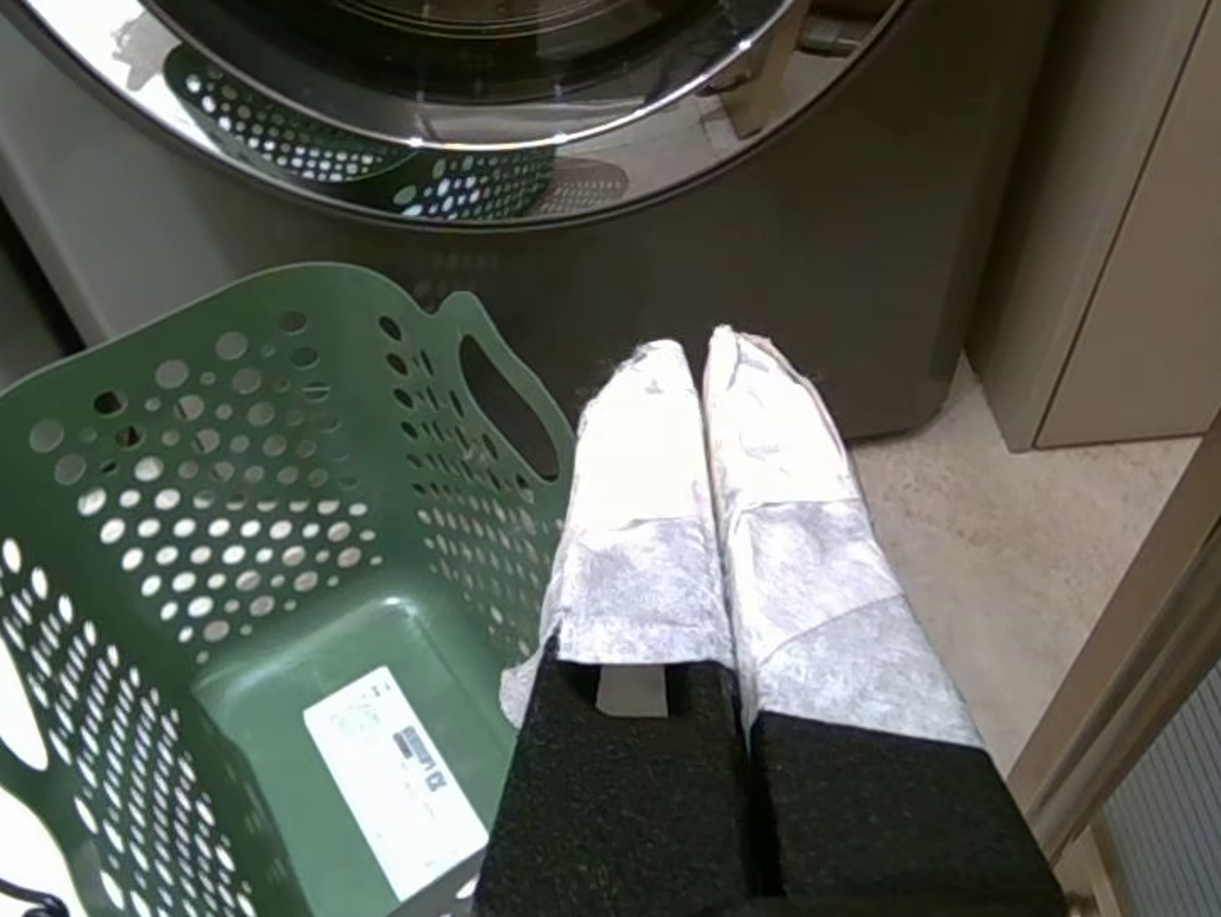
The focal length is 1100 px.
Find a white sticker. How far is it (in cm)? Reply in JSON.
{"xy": [396, 782], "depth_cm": 74.0}
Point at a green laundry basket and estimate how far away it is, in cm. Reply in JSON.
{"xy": [254, 516], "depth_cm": 74.1}
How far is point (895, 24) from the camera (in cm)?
59.3
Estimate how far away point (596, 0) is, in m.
0.577
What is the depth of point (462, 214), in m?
0.662
